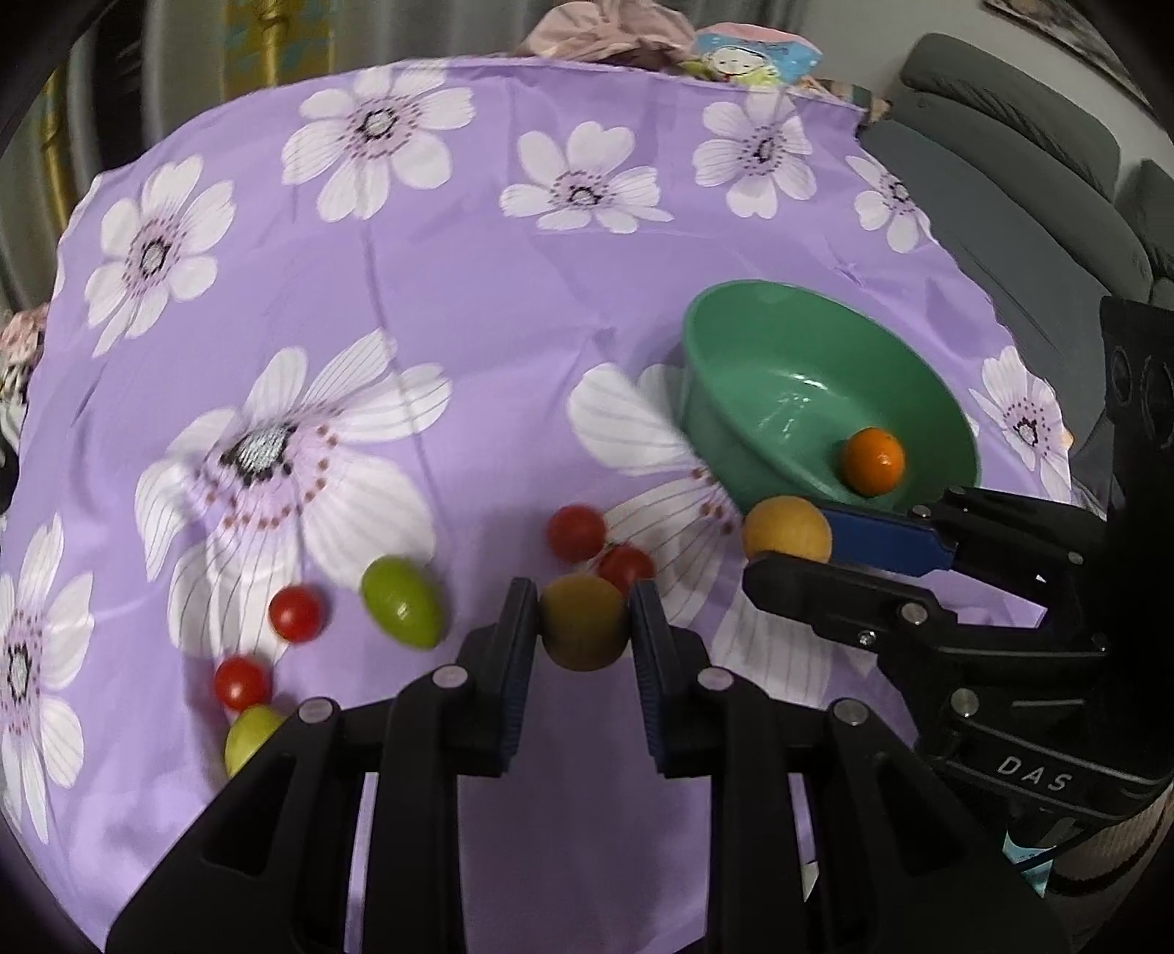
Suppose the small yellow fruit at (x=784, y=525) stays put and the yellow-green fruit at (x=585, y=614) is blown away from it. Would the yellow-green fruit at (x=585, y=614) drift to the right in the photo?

no

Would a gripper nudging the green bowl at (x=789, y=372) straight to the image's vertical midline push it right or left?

left

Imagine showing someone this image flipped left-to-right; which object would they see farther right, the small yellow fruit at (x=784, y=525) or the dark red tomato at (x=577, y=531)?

the dark red tomato

